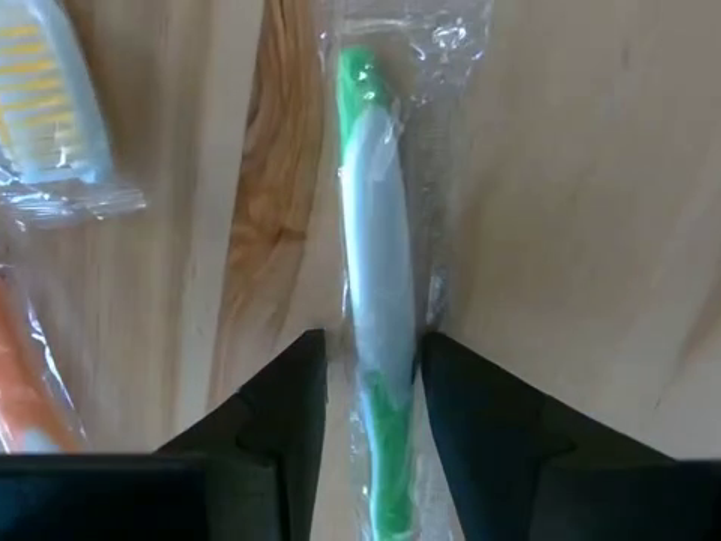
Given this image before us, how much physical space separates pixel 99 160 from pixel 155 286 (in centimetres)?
2.6

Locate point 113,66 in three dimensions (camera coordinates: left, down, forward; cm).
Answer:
(4.4, -3.6, 8.2)

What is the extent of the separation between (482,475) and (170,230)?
0.231 feet

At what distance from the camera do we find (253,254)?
96mm

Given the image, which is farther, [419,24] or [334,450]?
[334,450]

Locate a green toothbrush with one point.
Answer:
[377, 314]

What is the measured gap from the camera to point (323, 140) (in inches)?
3.53

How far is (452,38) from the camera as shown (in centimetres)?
8.6

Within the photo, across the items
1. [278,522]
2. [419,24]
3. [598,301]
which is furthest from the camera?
[598,301]

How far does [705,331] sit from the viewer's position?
10.9cm

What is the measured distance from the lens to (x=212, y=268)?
0.315 ft

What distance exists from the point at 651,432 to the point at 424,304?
0.212 feet

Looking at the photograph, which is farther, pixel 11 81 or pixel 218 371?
pixel 218 371

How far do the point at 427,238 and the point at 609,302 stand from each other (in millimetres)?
42

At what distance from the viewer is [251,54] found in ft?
0.275

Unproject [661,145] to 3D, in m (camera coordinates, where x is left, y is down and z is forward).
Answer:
(-0.057, -0.024, 0.095)

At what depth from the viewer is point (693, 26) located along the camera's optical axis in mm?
88

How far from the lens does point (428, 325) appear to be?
0.104m
